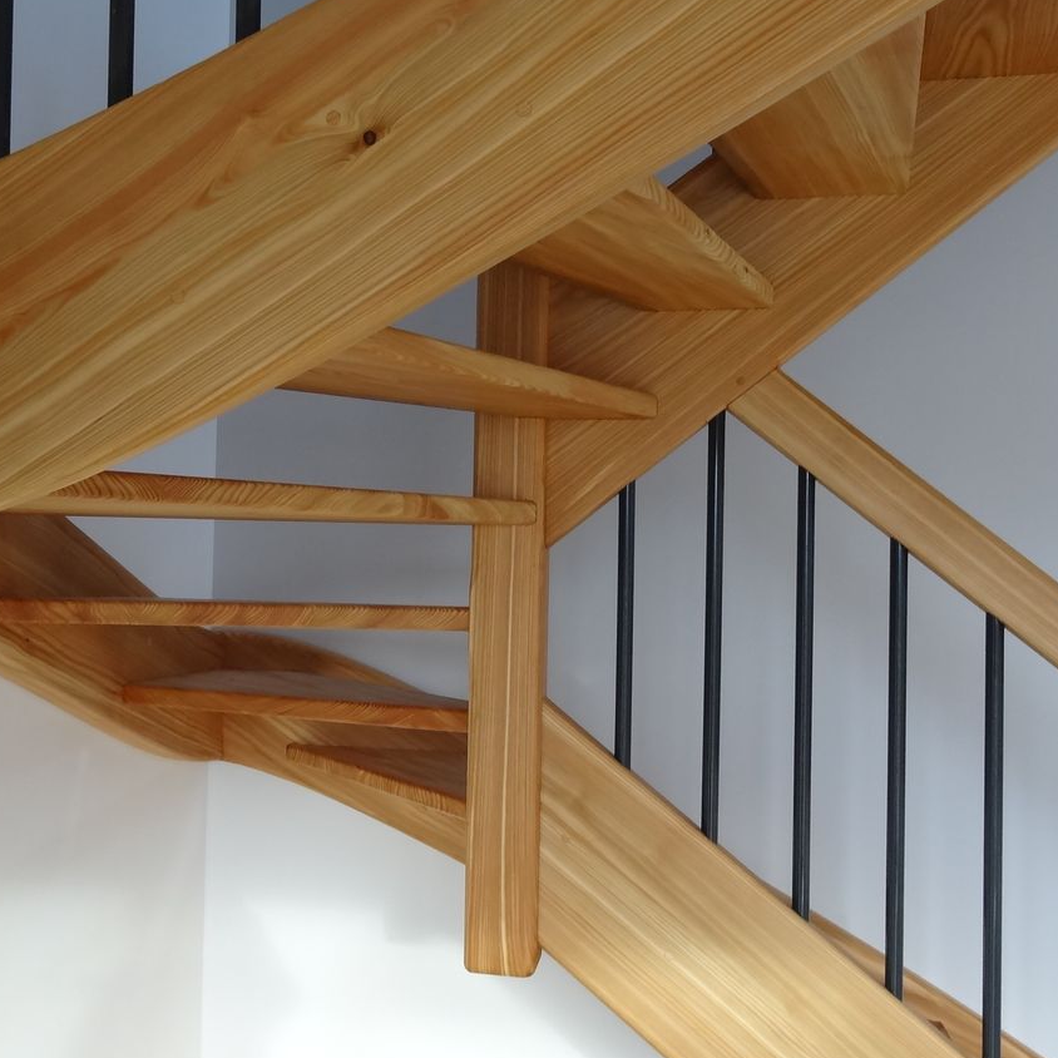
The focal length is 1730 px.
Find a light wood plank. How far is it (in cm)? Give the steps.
Pixel: (507, 653)
Edges: (495, 973), (512, 263)
Apparent size = √((512 − 495)² + (973 − 263)²) = 710 px
True size ≈ 117.5 cm
Depth = focal length × true size / apparent size = 1730 × 117.5 / 710 = 286.3 cm
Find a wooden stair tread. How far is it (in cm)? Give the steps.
Pixel: (263, 502)
Edges: (14, 505), (534, 512)
Apparent size = √((534 − 14)² + (512 − 505)²) = 520 px
True size ≈ 70.7 cm
Depth = focal length × true size / apparent size = 1730 × 70.7 / 520 = 235.2 cm
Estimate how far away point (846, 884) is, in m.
4.037
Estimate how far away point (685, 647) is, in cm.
413.6
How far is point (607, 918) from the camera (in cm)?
286.8
